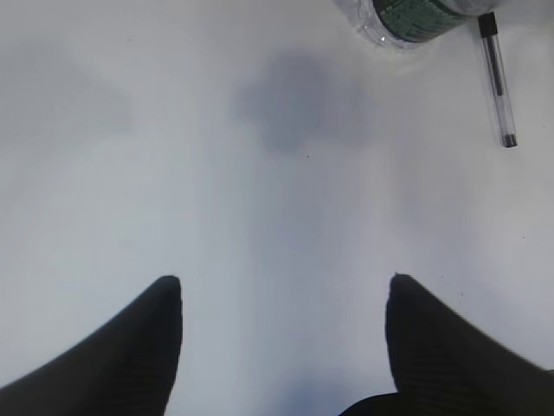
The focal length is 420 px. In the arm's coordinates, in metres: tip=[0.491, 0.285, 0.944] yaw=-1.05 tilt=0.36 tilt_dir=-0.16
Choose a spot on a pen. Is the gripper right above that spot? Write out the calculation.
Pen: at (498, 78)
Going straight down, the gripper lands at: (223, 222)
Gap right in the picture ≈ 0.211 m
Gap up in the picture ≈ 0.104 m
Picture right, in the arm's axes = (cos(yaw), sin(yaw)) = (cos(-1.05), sin(-1.05)) = (0.498, -0.867)
Picture up, in the arm's axes = (-sin(yaw), cos(yaw)) = (0.867, 0.498)
Move = gap right × picture right + gap up × picture up = 0.211 × (0.498, -0.867) + 0.104 × (0.867, 0.498) = (0.195, -0.131) m
Target = tip + move = (0.491, 0.285) + (0.195, -0.131) = (0.686, 0.154) m
Length of the move = √(0.195² + (-0.131)²) = 0.235 m
Lined up (within 0.02 m)? 0.235 ≥ 0.02, so no
